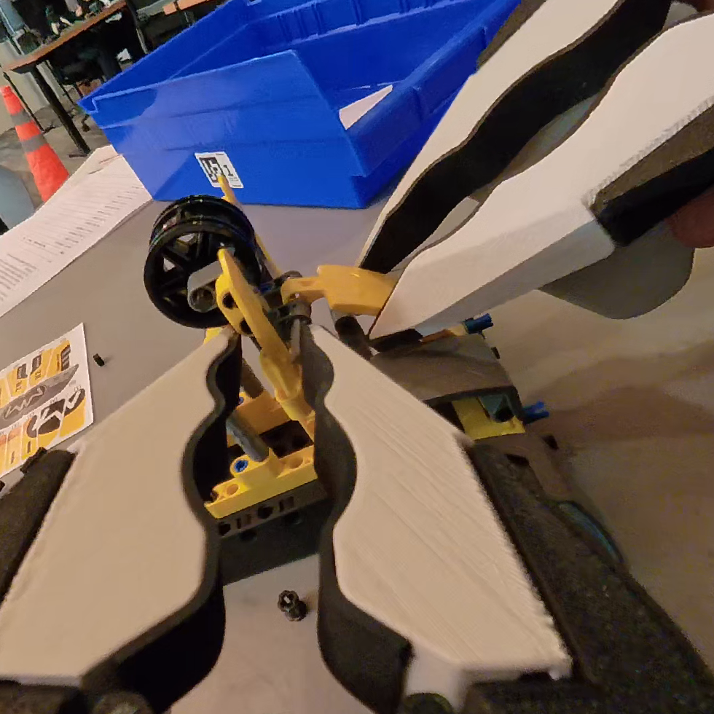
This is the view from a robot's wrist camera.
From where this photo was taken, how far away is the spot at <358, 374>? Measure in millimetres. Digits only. 115
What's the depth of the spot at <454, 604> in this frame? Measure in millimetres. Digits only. 71
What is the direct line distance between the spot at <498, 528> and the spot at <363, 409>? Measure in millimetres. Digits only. 32
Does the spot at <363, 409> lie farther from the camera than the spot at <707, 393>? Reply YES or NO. NO
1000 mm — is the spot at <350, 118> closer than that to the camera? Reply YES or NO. YES
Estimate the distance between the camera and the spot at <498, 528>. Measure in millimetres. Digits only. 83
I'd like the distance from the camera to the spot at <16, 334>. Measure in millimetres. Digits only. 432
